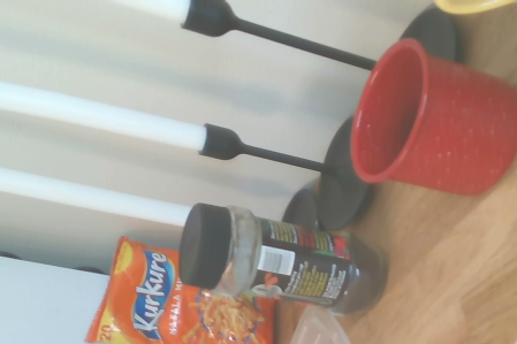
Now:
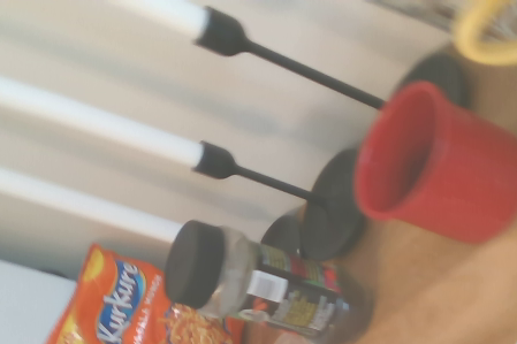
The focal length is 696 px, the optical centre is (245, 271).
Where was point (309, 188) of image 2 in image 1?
[321, 159]
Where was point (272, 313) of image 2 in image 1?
[284, 286]
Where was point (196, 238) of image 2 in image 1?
[201, 220]
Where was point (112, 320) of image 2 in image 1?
[146, 309]
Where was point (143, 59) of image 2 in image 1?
[142, 53]
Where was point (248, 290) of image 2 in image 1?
[257, 266]
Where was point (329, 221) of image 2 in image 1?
[341, 190]
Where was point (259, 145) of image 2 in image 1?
[268, 123]
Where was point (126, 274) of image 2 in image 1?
[155, 263]
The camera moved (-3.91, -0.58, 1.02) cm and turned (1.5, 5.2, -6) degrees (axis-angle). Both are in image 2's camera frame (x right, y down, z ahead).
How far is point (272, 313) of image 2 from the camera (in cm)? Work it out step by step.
Same point in image 1: (284, 286)
Lens distortion: small
With the camera's turn undone = (284, 286) rotated by (-1.5, -5.2, 6) degrees = (218, 305)
Shift in x = 218 − 272 = -54 px
Pixels from centre = 218 − 245 = -27 px
Depth = (focal length × move right − pixels from centre × move ahead) / shift = (696 × (-3.91) − (-27) × 1.02) / (-54) = (-2721.36 − (-27.54)) / (-54) = -2693.82 / (-54) = 49.9 cm
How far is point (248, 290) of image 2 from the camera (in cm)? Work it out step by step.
Same point in image 1: (257, 266)
Lens distortion: small
With the camera's turn undone = (257, 266) rotated by (-1.5, -5.2, 6) degrees = (193, 282)
Shift in x = 193 − 248 = -55 px
Pixels from centre = 193 − 245 = -52 px
Depth = (focal length × move right − pixels from centre × move ahead) / shift = (696 × (-3.91) − (-52) × 1.02) / (-55) = (-2721.36 − (-53.04)) / (-55) = -2668.32 / (-55) = 48.5 cm
